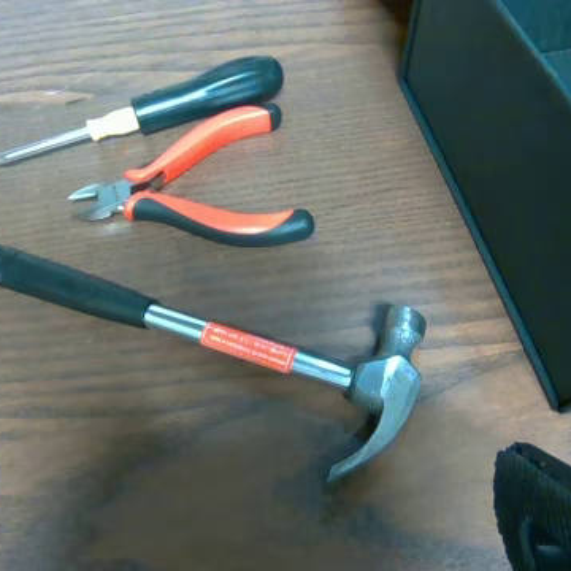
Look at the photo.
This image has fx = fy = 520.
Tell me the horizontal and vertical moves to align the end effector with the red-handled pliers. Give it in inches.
2.1 inches to the left / 0.3 inches up
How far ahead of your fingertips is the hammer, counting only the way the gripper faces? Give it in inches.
2.8 inches
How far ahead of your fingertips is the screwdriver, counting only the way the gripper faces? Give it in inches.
7.8 inches
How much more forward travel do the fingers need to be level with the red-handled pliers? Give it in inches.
6.0 inches
